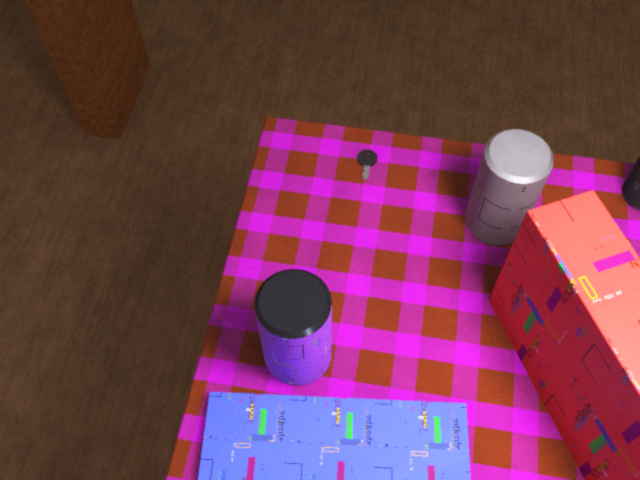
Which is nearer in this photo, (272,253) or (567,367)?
(567,367)

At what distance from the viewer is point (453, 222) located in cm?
78.8

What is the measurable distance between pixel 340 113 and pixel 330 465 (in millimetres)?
1539

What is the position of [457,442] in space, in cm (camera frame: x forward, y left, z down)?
(65.2, -12.6, 18.5)

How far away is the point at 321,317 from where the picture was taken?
0.60 metres

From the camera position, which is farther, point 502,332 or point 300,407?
point 502,332

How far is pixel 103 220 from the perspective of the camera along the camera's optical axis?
1.89 meters

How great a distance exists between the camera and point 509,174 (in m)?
0.67

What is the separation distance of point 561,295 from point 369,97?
159.2 cm

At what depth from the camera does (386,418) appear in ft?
2.18

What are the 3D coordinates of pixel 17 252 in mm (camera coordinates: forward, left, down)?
(1838, 779, 32)

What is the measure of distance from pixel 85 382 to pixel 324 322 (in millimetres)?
1219

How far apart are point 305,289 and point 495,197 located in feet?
0.73

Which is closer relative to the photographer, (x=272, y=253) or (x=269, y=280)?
(x=269, y=280)

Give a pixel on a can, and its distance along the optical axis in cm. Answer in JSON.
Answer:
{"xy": [295, 325], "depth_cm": 59.2}

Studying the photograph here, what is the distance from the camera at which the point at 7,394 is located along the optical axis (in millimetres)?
1641

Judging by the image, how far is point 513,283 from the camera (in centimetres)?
66.4

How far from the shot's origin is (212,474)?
2.095 ft
